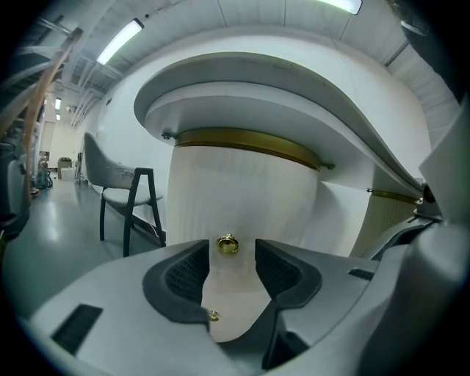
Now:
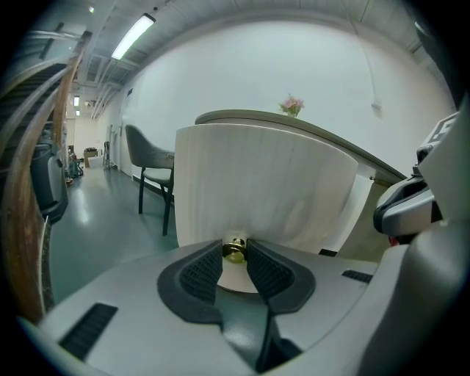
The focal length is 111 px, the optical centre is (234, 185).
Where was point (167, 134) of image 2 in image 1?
[136, 150]
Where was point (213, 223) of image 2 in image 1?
moved
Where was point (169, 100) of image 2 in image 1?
hidden
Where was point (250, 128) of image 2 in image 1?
moved
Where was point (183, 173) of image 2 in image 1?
moved
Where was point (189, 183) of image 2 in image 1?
moved
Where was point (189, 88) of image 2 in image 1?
hidden
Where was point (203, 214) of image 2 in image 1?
moved
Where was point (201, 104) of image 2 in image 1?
hidden
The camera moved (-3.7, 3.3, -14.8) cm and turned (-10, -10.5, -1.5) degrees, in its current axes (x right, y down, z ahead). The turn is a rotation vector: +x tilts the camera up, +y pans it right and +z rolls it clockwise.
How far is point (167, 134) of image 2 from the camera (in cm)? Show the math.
Same point in image 1: (136, 150)
Lens distortion: too large to triangulate
Depth ≈ 116.8 cm
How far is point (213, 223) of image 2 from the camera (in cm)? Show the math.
Same point in image 1: it moved, so can't triangulate
Depth ≈ 11.7 cm
